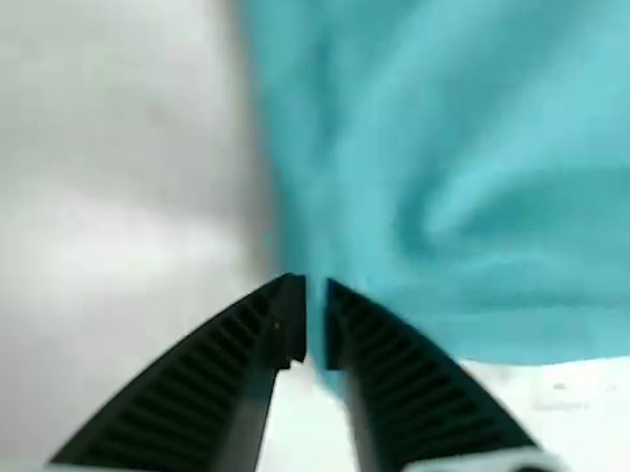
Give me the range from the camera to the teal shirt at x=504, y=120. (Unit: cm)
12.3cm.
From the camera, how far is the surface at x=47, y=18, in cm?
12.0cm.
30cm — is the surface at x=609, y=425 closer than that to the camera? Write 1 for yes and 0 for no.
1
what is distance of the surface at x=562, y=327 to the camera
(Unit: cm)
14.5cm.
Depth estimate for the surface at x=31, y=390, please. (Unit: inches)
6.5in.
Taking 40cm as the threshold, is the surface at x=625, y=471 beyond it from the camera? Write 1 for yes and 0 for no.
0
